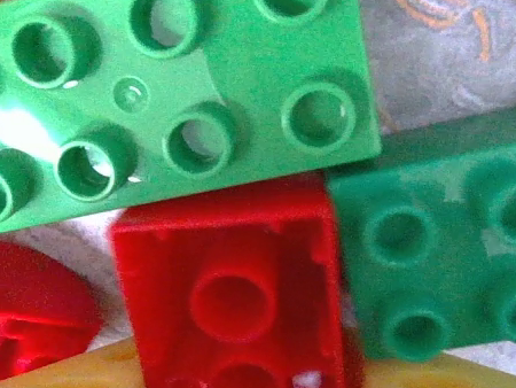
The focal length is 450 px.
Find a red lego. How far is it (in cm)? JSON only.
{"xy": [231, 271], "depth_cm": 5.8}
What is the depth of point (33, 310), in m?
0.081
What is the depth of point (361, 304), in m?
0.069
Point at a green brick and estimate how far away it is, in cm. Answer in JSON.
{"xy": [202, 68], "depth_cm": 5.8}
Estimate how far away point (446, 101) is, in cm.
7.6
